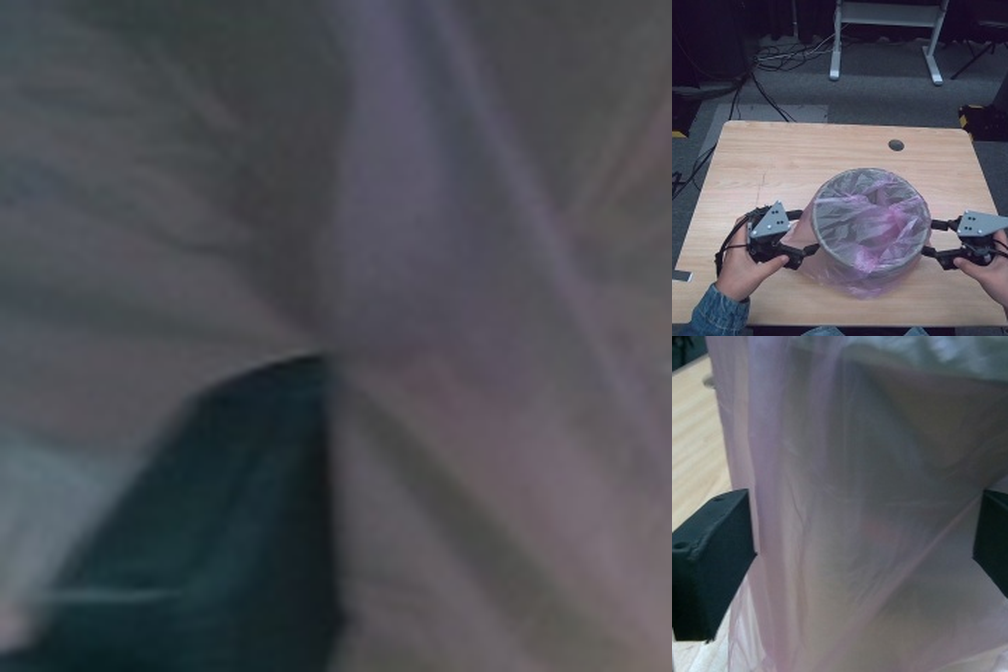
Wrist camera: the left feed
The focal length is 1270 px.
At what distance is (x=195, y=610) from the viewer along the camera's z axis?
0.230 feet

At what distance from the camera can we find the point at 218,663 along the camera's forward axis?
7.0 centimetres

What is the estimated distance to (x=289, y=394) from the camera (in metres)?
0.096

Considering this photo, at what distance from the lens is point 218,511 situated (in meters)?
0.080
